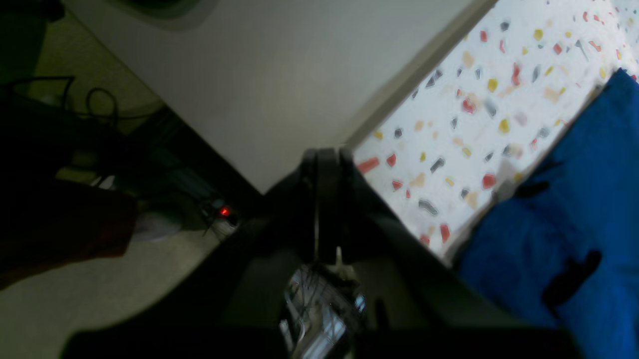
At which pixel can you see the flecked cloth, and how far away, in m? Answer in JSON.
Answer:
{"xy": [479, 100], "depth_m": 0.224}

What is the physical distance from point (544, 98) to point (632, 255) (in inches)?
6.84

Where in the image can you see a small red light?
(224, 212)

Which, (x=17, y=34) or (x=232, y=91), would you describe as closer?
(x=232, y=91)

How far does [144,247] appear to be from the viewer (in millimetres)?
859

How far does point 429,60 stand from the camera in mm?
216

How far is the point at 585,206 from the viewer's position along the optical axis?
0.791 ft

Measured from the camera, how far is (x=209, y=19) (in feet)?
0.61

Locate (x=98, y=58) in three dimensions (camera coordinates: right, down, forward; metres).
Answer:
(-0.697, -0.384, 0.825)

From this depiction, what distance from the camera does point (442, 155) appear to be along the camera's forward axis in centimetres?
21.6

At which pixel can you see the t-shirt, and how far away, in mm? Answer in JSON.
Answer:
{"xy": [574, 225], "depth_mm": 225}

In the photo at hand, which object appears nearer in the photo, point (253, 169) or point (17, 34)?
point (253, 169)

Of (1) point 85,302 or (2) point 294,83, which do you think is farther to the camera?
(1) point 85,302

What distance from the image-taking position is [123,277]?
0.84 m

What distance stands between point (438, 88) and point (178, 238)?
0.91m

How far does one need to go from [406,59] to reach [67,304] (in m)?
1.14

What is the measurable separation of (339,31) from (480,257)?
20.7cm

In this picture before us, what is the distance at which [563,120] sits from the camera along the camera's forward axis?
243 millimetres

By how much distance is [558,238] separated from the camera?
0.746 feet

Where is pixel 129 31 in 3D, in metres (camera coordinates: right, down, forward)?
(-0.128, -0.099, 0.175)
